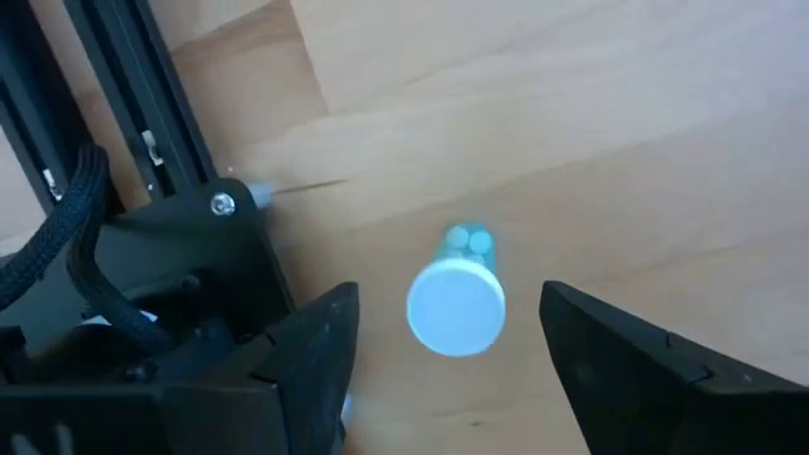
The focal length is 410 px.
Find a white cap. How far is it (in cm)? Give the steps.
Pixel: (456, 303)
Endpoints: (407, 307), (504, 307)
Size in pixels = 504 - 407 = 97 px
Real size: about 2.6 cm
Depth = focal length * real size / size in pixels = 410 * 2.6 / 97 = 11.0 cm
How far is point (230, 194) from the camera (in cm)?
15.8
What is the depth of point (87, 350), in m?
0.148
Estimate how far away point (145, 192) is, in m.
0.178
